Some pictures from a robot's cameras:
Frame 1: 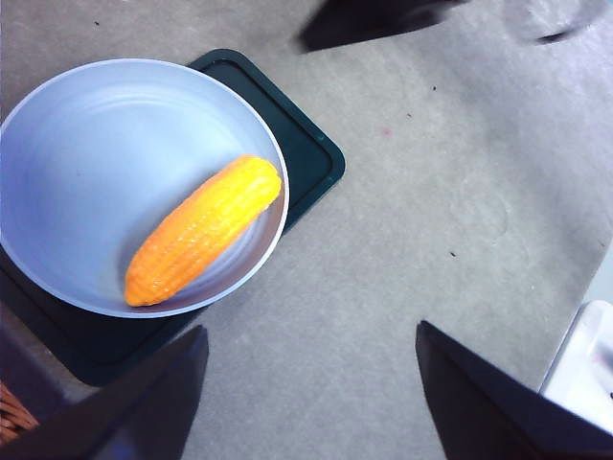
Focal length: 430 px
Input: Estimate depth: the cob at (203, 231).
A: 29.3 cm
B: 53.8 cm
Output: A
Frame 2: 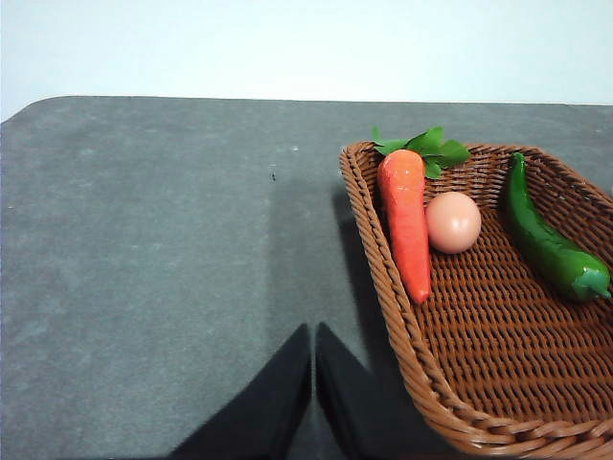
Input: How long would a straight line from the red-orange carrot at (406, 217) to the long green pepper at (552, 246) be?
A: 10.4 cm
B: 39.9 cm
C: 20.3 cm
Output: A
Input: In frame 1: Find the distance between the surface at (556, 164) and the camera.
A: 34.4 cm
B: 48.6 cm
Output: B
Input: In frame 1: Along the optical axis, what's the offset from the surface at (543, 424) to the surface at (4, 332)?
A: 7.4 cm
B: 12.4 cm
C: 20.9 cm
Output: C
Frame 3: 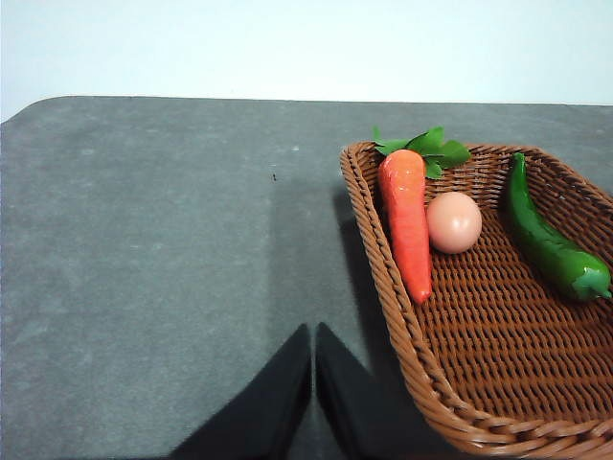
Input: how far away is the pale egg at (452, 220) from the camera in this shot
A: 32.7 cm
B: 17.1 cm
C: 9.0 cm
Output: A
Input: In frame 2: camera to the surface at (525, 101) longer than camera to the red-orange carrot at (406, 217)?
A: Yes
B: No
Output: A
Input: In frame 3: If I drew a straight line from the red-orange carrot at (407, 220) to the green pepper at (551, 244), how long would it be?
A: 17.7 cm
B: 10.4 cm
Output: B
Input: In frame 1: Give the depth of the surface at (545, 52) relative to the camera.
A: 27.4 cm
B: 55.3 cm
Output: B
